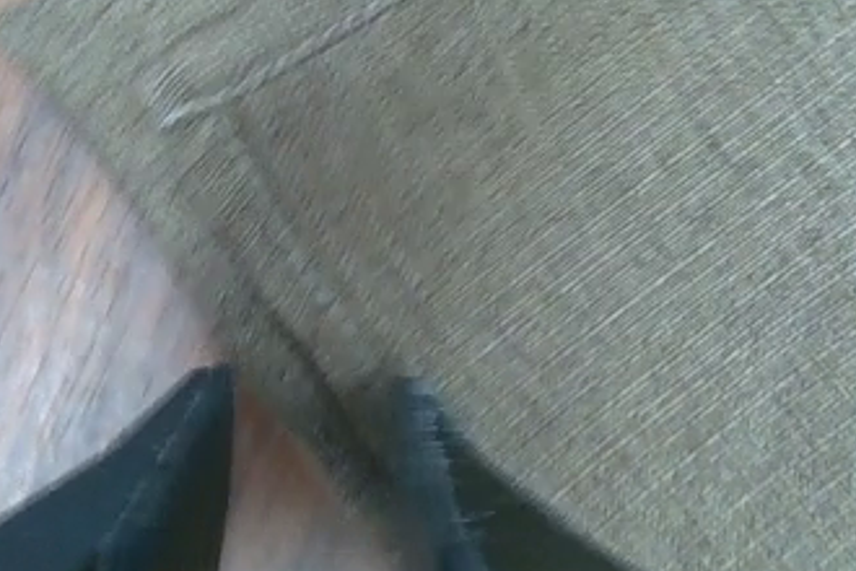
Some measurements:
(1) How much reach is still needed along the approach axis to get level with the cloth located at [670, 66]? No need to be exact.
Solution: 4 centimetres
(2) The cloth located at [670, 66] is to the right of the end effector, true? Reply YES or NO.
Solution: YES
